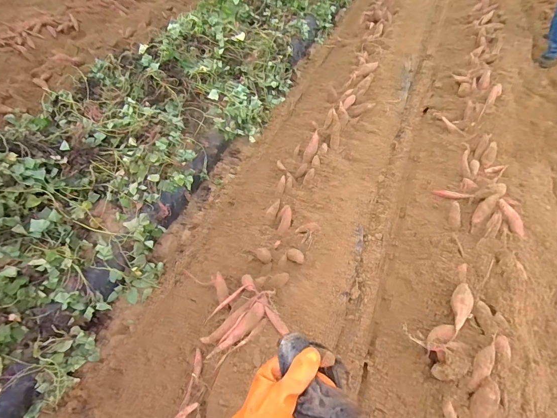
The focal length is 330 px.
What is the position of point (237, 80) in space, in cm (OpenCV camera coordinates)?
(-30.6, -94.6, 242.3)

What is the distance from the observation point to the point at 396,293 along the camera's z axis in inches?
61.93

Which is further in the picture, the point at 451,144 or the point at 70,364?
the point at 451,144

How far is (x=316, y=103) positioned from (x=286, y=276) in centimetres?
148.9

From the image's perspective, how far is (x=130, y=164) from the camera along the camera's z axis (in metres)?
1.675

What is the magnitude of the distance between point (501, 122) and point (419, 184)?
0.742m

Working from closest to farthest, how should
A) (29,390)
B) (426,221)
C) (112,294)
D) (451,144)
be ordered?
(29,390), (112,294), (426,221), (451,144)

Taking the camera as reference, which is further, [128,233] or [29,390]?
[128,233]

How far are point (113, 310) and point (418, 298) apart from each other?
136.1 cm

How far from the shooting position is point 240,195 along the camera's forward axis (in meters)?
1.990

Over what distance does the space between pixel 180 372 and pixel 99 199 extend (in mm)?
932

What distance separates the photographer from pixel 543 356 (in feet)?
4.454

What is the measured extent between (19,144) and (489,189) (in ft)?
7.555

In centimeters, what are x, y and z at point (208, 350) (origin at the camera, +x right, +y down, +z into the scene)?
(-27.6, 55.4, 127.3)

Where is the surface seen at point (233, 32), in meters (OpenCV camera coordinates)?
(-0.348, -1.335, 2.486)

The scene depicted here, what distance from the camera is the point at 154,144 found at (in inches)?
68.49

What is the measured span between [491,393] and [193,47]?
100.70 inches

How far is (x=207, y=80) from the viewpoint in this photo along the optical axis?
2.282 meters

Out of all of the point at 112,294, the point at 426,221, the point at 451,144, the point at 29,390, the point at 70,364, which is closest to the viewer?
the point at 29,390

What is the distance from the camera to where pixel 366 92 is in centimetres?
247.6

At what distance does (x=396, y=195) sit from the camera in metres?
1.935

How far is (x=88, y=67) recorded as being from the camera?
84.31 inches

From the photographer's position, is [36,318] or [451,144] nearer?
[36,318]
